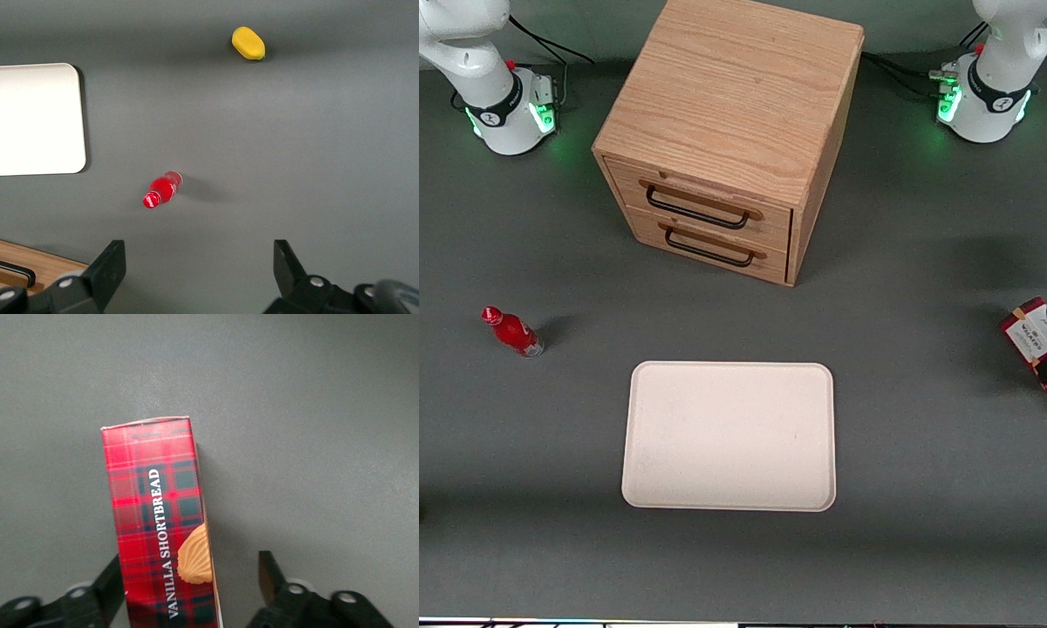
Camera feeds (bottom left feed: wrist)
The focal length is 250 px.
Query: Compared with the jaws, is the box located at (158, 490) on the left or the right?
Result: left
